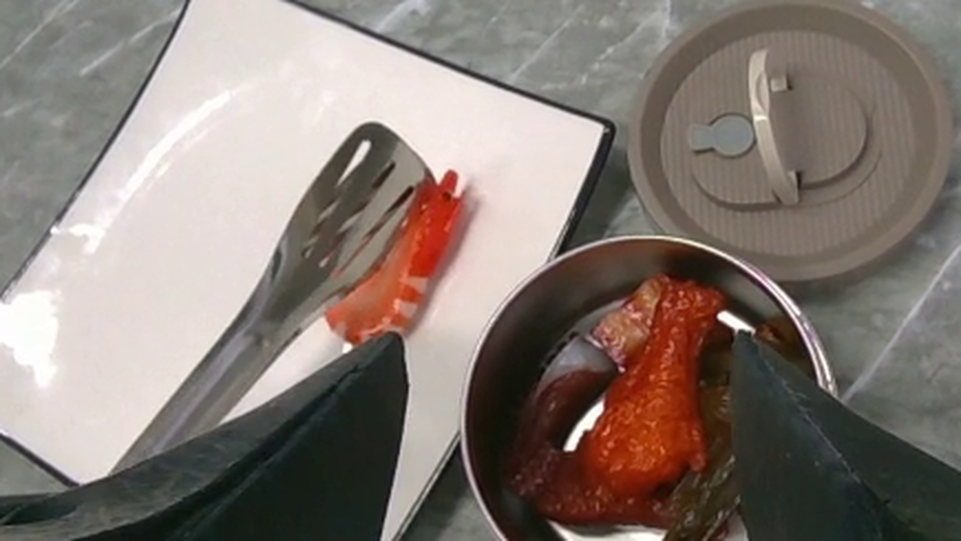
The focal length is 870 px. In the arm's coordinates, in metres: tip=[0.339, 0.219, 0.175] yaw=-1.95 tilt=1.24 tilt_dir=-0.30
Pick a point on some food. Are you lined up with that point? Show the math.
Food: pixel (387, 301)
Going straight down, the gripper lands at: (667, 447)
Gap right in the image: about -0.107 m
Gap up in the image: about 0.060 m
Image right, in the arm's axes = (cos(yaw), sin(yaw)) = (cos(-1.95), sin(-1.95)) = (-0.370, -0.929)
Image up, in the arm's axes = (-sin(yaw), cos(yaw)) = (0.929, -0.370)
Move = gap right * image right + gap up * image up = -0.107 * (-0.370, -0.929) + 0.060 * (0.929, -0.370) = (0.095, 0.077) m
Goal = tip + move = (0.339, 0.219) + (0.095, 0.077) = (0.434, 0.296) m
Length of the move = sqrt(0.095^2 + 0.077^2) = 0.122 m
Lined up (within 0.02 m)? 0.122 >= 0.02, so no
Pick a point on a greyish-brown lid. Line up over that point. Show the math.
Greyish-brown lid: pixel (789, 129)
Going straight down, the gripper lands at: (667, 447)
Gap right in the image: about 0.042 m
Gap up in the image: about 0.116 m
Image right, in the arm's axes = (cos(yaw), sin(yaw)) = (cos(-1.95), sin(-1.95)) = (-0.370, -0.929)
Image up, in the arm's axes = (-sin(yaw), cos(yaw)) = (0.929, -0.370)
Move = gap right * image right + gap up * image up = 0.042 * (-0.370, -0.929) + 0.116 * (0.929, -0.370) = (0.092, -0.082) m
Goal = tip + move = (0.339, 0.219) + (0.092, -0.082) = (0.431, 0.137) m
Length of the move = sqrt(0.092^2 + (-0.082)^2) = 0.123 m
Lined up to begin with (within 0.02 m)? 0.123 >= 0.02, so no
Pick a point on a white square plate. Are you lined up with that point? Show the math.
White square plate: pixel (259, 85)
Going straight down, the gripper lands at: (667, 447)
Gap right in the image: about -0.176 m
Gap up in the image: about 0.161 m
Image right, in the arm's axes = (cos(yaw), sin(yaw)) = (cos(-1.95), sin(-1.95)) = (-0.370, -0.929)
Image up, in the arm's axes = (-sin(yaw), cos(yaw)) = (0.929, -0.370)
Move = gap right * image right + gap up * image up = -0.176 * (-0.370, -0.929) + 0.161 * (0.929, -0.370) = (0.215, 0.104) m
Goal = tip + move = (0.339, 0.219) + (0.215, 0.104) = (0.554, 0.323) m
Length of the move = sqrt(0.215^2 + 0.104^2) = 0.239 m
Lined up (within 0.02 m)? 0.239 >= 0.02, so no
